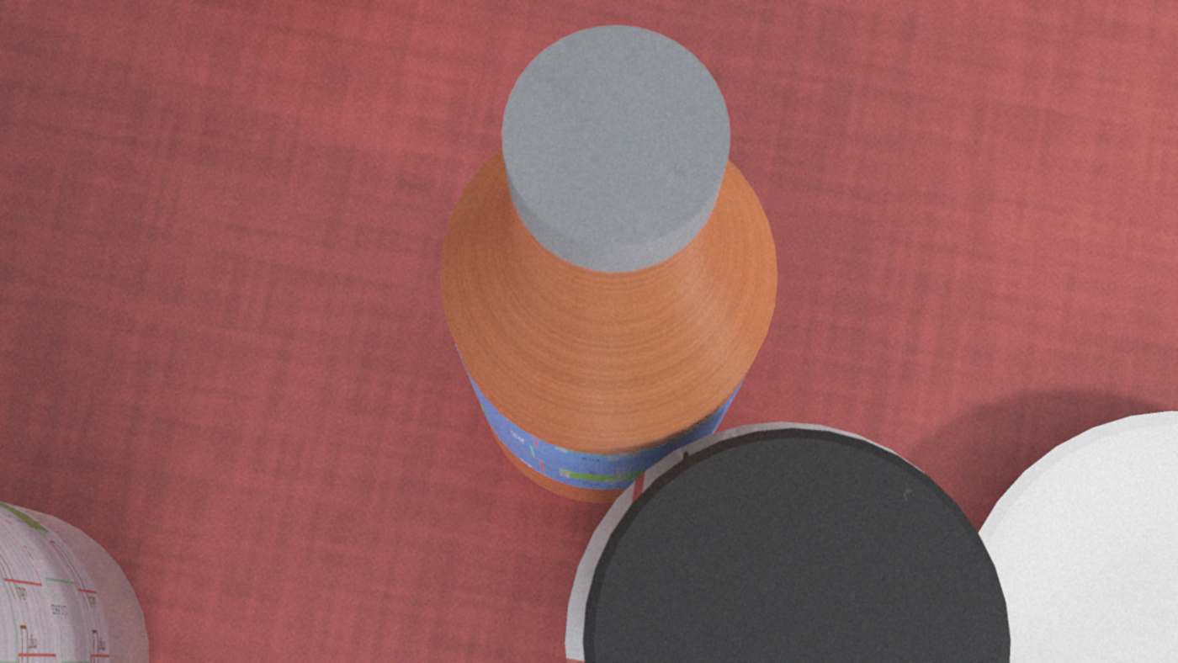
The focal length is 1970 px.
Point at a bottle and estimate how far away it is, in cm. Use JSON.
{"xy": [607, 264], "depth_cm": 26.8}
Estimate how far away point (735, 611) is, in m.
0.344
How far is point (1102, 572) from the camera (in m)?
0.475
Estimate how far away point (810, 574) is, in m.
0.345
